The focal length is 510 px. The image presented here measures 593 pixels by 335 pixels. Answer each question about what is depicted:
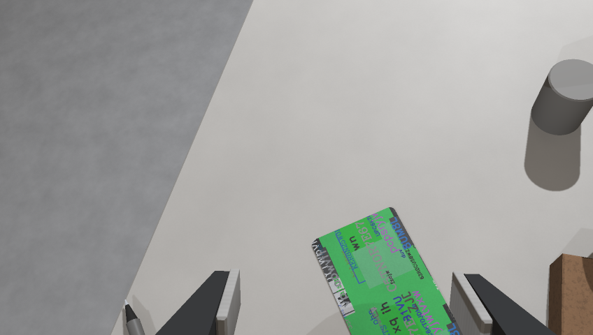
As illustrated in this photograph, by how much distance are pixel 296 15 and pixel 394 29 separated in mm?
74

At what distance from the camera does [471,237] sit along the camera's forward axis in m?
0.293

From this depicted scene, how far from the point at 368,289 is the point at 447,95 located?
140 millimetres

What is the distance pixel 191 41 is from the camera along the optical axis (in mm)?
1359

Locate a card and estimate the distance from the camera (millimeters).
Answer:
(382, 279), 289 millimeters

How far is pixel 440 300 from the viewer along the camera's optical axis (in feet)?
0.917

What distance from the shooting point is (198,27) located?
1.379m

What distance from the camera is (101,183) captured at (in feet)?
3.926

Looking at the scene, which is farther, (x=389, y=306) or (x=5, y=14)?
(x=5, y=14)

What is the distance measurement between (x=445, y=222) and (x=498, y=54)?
0.424ft

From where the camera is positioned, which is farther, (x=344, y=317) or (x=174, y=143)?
(x=174, y=143)

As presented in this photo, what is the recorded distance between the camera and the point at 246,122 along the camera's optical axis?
1.150 ft

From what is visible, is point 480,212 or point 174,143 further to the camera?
point 174,143

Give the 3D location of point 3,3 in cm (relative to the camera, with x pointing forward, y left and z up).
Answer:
(153.1, 87.4, 49.0)

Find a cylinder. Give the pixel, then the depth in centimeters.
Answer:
(564,98), 28.4 centimeters

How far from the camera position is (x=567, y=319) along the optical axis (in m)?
0.246

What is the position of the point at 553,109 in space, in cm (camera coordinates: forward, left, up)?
(29.6, -14.9, 3.4)

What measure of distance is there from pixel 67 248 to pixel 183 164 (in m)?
0.918

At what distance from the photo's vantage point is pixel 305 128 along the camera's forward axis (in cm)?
34.2
